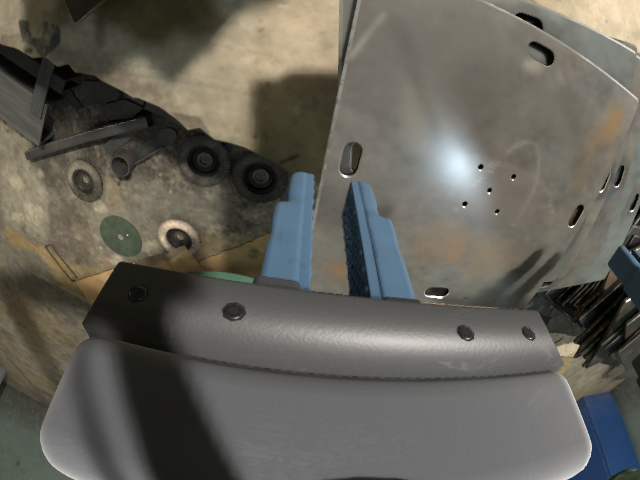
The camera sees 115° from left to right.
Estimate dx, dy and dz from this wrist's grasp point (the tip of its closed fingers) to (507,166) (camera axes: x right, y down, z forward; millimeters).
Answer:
(133, -32, 49)

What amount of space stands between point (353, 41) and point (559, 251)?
264mm

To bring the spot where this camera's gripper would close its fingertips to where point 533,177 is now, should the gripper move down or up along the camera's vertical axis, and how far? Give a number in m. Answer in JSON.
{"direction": "up", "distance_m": 0.027}

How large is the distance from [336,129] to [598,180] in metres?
0.23

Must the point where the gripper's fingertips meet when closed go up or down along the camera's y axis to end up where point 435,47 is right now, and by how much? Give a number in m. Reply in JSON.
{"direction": "up", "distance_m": 0.092}

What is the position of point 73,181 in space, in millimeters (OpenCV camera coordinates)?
(-498, -118, 502)

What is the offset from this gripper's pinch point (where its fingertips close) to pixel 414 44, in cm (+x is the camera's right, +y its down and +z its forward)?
(5.1, -9.2, 0.4)

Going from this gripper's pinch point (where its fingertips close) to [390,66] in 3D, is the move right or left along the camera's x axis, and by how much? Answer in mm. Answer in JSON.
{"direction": "right", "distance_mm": 37}

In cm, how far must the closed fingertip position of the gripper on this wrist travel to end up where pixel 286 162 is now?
21.1

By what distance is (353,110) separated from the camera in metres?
0.18

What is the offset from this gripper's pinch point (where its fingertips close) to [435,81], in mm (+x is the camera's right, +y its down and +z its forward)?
(66, -75, 17)

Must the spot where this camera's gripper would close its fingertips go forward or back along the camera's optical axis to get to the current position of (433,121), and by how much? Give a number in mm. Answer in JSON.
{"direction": "forward", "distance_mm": 33}

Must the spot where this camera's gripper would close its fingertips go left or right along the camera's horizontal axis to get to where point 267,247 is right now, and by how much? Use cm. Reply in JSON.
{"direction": "left", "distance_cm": 2.0}

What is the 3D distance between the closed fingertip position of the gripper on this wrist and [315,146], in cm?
20.1

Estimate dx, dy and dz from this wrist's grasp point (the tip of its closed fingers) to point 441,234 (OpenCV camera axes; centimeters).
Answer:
(9.1, 1.7, 8.6)

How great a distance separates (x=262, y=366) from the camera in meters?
0.05

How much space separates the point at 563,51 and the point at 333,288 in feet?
0.86

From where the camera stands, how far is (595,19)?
211 mm

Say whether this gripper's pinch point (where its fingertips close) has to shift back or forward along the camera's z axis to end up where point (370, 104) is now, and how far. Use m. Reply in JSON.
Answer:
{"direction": "forward", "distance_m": 0.028}

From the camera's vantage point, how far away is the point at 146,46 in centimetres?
25.8
